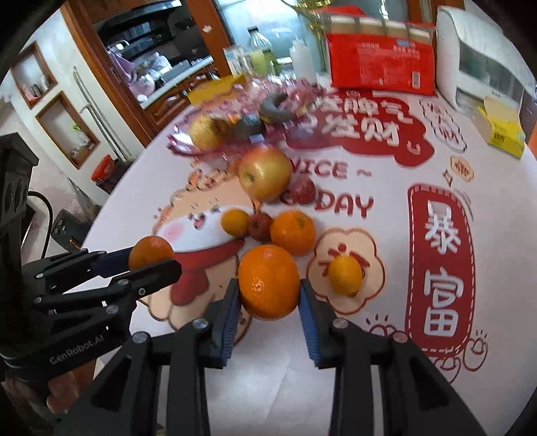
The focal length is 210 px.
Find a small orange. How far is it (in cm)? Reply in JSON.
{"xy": [269, 277], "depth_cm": 10.6}
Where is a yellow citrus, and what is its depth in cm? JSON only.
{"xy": [345, 277], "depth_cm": 16.4}
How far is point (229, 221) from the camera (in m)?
0.23
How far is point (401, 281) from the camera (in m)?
0.17
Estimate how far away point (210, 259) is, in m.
0.24
